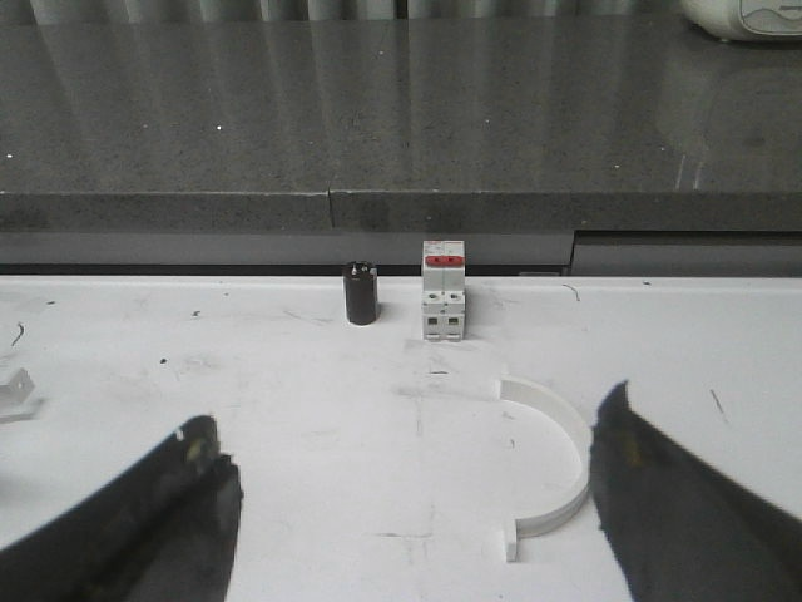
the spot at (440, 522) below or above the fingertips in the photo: below
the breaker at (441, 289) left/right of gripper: right
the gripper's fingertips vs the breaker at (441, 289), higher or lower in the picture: lower
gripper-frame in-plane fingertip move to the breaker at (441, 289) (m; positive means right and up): (0.031, -0.112)
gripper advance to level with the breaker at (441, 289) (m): 0.384
